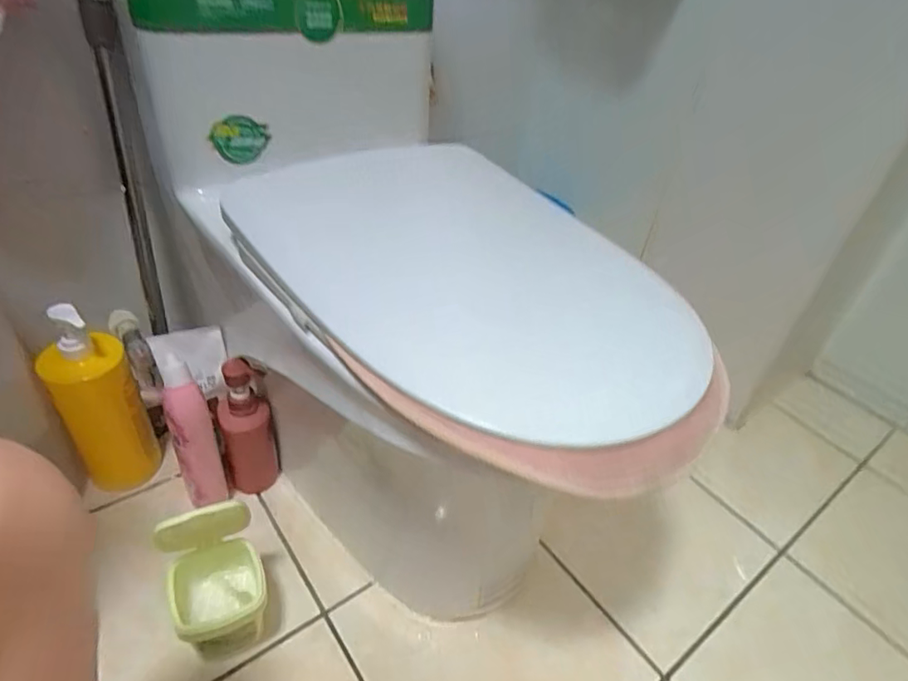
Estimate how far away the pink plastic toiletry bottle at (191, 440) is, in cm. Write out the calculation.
Edge pixels: (170, 353), (212, 504)
Actual size ≈ 20.3 cm
Size in pixels = √((212 − 170)² + (504 − 353)²) = 157 px
Focal length ≈ 550 px
Depth = focal length × actual size / size in pixels = 550 × 20.3 / 157 = 71.1 cm
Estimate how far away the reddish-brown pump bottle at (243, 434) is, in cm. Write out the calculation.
Edge pixels: (232, 358), (260, 493)
Actual size ≈ 19.4 cm
Size in pixels = √((260 − 232)² + (493 − 358)²) = 138 px
Depth = focal length × actual size / size in pixels = 550 × 19.4 / 138 = 77.3 cm
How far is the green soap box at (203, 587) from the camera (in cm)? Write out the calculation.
Edge pixels: (198, 508), (231, 651)
Actual size ≈ 16.6 cm
Size in pixels = √((231 − 198)² + (651 − 508)²) = 147 px
Depth = focal length × actual size / size in pixels = 550 × 16.6 / 147 = 62.1 cm
